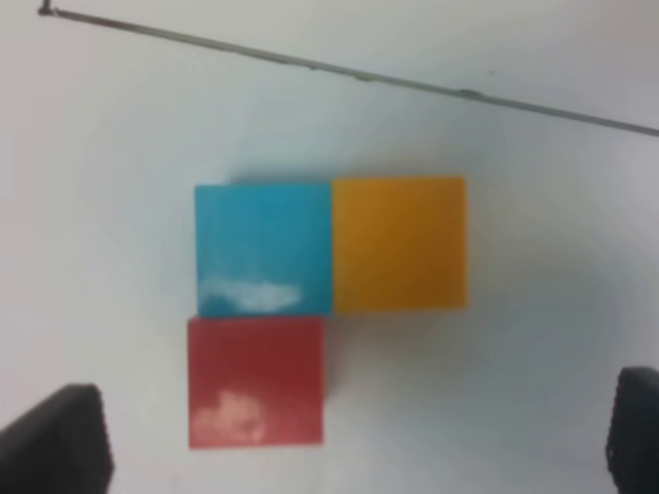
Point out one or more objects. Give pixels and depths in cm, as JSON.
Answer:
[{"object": "orange cube", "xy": [401, 244], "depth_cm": 18.3}, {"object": "blue cube", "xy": [265, 250], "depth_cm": 18.3}, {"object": "red cube", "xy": [255, 382], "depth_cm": 17.9}]

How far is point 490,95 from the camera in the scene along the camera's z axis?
0.218 meters

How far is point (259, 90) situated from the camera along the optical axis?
220 millimetres

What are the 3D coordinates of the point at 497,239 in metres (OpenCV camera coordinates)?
(0.059, -0.003, 0.222)

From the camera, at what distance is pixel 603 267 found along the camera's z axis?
22.2cm

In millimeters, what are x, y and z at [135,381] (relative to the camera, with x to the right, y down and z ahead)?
(-70, 48, 225)

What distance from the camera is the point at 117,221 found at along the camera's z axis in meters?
0.223

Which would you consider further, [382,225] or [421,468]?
[421,468]

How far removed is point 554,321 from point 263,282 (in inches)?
4.25

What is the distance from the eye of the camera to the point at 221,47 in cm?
21.9

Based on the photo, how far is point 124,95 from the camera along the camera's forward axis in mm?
221

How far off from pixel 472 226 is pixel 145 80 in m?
0.125

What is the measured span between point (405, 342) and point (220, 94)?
0.109m

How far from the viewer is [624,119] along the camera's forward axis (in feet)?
0.718

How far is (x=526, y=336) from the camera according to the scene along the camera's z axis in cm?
22.4

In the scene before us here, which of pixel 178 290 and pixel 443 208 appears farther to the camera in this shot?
pixel 178 290

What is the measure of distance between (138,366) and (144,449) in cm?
2.9
